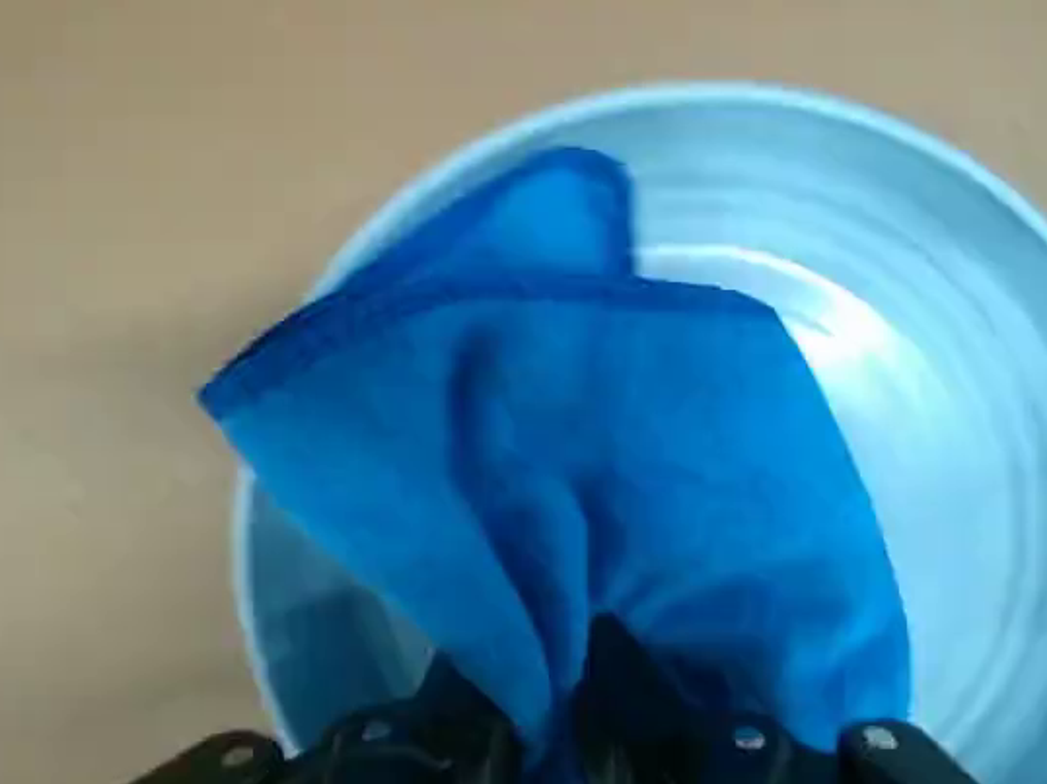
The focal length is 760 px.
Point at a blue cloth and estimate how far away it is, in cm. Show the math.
Pixel: (610, 427)
Endpoints: (391, 601), (817, 390)
Apparent size = √((817 − 391)² + (601 − 390)²) = 475 px
True size ≈ 8.8 cm
Distance = focal length × true size / apparent size = 760 × 8.8 / 475 = 14.1 cm
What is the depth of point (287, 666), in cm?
16.7
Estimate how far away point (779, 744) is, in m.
0.098
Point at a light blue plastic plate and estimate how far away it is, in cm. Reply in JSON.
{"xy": [981, 370], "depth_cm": 16.7}
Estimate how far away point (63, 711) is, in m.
0.193
